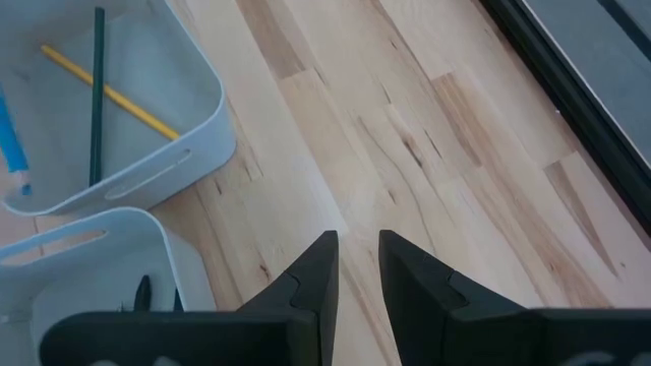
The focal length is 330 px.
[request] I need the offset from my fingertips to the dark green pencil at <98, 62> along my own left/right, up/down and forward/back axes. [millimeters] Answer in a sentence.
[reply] The fingertips need to go 213 mm left, 56 mm up and 212 mm forward.
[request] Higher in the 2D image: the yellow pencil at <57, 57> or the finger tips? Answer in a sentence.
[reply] The yellow pencil at <57, 57> is higher in the 2D image.
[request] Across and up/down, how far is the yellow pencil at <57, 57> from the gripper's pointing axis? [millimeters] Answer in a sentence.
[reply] The alignment correction needed for the yellow pencil at <57, 57> in the gripper frame is 248 mm left and 60 mm up.
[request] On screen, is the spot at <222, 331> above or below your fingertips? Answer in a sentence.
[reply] In the picture, the spot at <222, 331> is below the fingertips.
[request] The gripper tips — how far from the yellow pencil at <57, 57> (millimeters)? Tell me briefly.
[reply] 331 mm, roughly.
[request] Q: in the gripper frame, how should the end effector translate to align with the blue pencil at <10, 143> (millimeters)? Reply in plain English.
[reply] 232 mm left and 3 mm up in the gripper's own frame.
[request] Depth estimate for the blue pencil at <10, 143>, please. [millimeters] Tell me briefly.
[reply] Approximately 229 mm.
